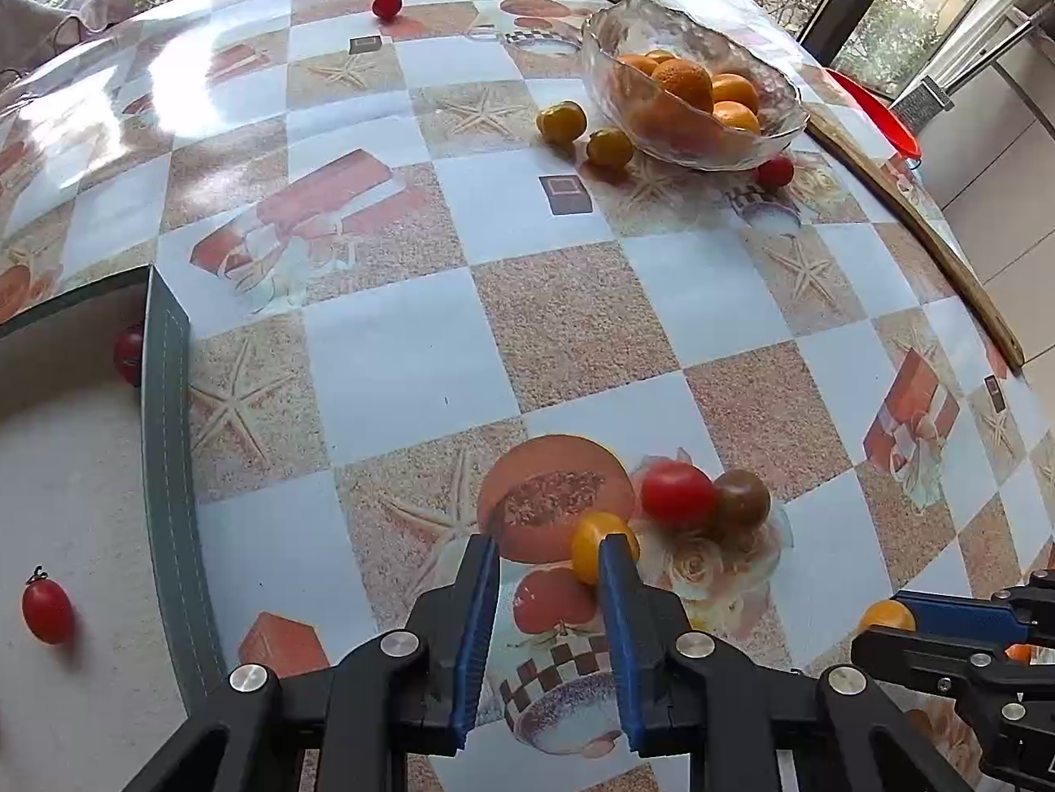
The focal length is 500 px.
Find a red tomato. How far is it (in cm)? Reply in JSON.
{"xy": [676, 493], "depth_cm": 15.6}
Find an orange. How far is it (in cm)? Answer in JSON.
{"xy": [681, 78], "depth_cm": 18.0}
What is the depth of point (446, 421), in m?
0.17
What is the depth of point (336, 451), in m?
0.15
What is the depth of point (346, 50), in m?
0.23
